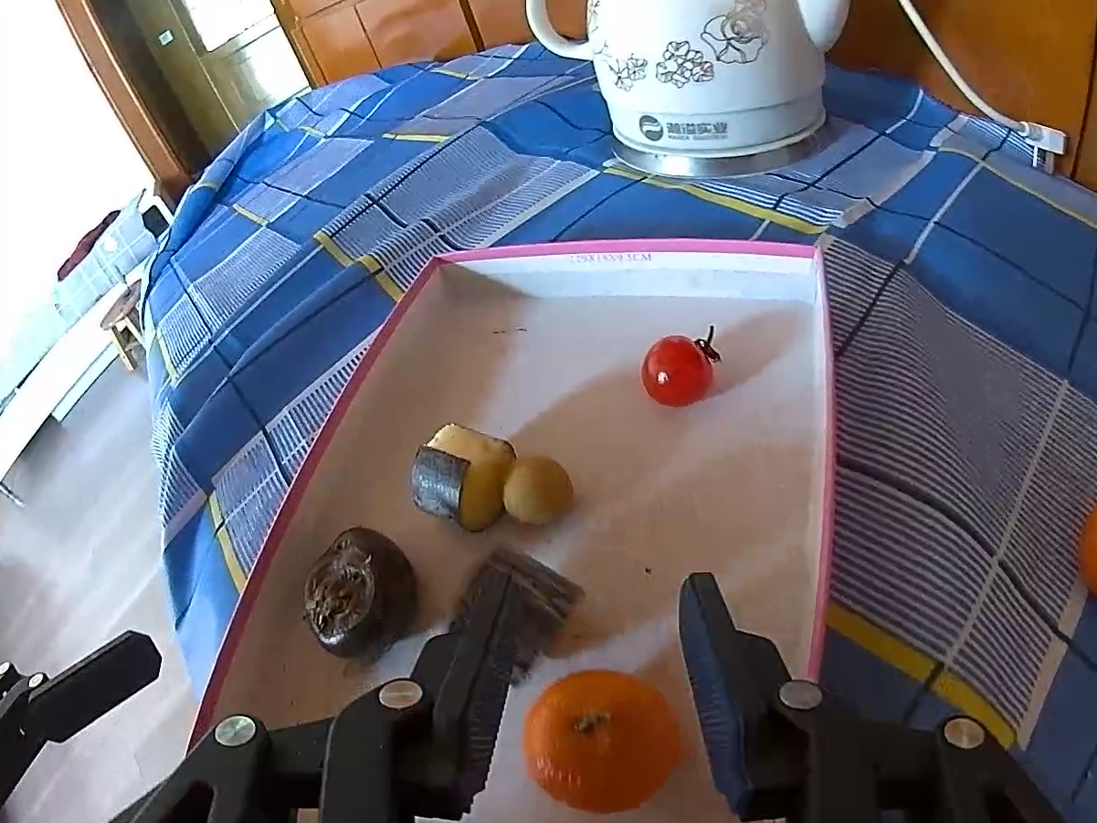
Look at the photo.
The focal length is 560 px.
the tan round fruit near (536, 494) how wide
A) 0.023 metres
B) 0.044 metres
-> A) 0.023 metres
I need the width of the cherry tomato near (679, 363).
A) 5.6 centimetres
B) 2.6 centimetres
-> B) 2.6 centimetres
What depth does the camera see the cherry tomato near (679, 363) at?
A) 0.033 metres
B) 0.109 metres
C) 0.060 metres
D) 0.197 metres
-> D) 0.197 metres
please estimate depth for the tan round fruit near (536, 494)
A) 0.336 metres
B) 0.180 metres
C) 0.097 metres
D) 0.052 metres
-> B) 0.180 metres
